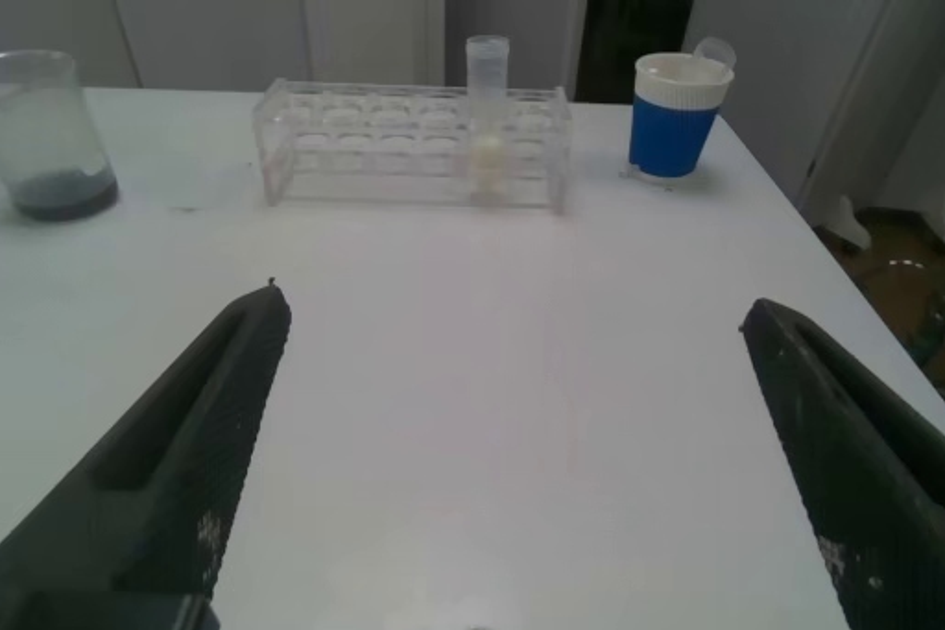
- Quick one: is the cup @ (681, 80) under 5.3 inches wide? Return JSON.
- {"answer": true}
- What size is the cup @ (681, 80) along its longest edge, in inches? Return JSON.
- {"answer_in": 4.0}
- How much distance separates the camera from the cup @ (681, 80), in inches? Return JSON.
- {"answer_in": 19.9}
